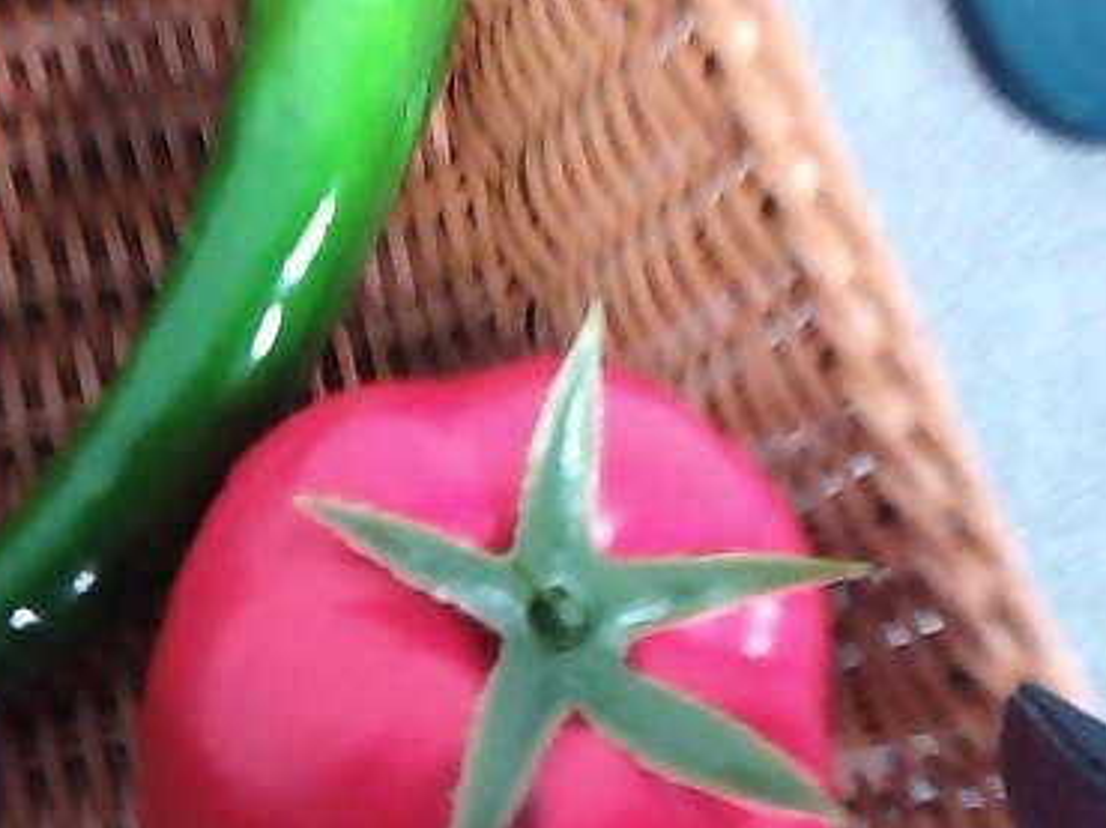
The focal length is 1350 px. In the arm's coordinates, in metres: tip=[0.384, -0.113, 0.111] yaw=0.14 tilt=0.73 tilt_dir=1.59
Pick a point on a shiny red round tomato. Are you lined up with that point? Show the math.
Shiny red round tomato: pixel (491, 736)
Spot straight below the gripper: (514, 736)
Offset right in the image ≈ -0.002 m
Offset up in the image ≈ -0.001 m
Image right, in the arm's axes = (cos(yaw), sin(yaw)) = (cos(0.14), sin(0.14)) = (0.990, 0.140)
Image up, in the arm's axes = (-sin(yaw), cos(yaw)) = (-0.140, 0.990)
Move = offset right × image right + offset up × image up = -0.002 × (0.990, 0.140) + (-0.001) × (-0.140, 0.990) = (-0.002, -0.001) m
New position = tip + move = (0.384, -0.113) + (-0.002, -0.001) = (0.382, -0.114) m
Distance to move = √((-0.002)² + (-0.001)²) = 0.002 m
Lined up (within 0.02 m)? 0.002 < 0.02, so yes
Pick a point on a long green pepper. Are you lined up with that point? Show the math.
Long green pepper: pixel (174, 375)
Spot straight below the gripper: (514, 736)
Offset right in the image ≈ -0.039 m
Offset up in the image ≈ 0.051 m
Image right, in the arm's axes = (cos(yaw), sin(yaw)) = (cos(0.14), sin(0.14)) = (0.990, 0.140)
Image up, in the arm's axes = (-sin(yaw), cos(yaw)) = (-0.140, 0.990)
Move = offset right × image right + offset up × image up = -0.039 × (0.990, 0.140) + 0.051 × (-0.140, 0.990) = (-0.046, 0.045) m
New position = tip + move = (0.384, -0.113) + (-0.046, 0.045) = (0.338, -0.068) m
Distance to move = √((-0.046)² + 0.045²) = 0.064 m
Lined up (within 0.02 m)? 0.064 ≥ 0.02, so no
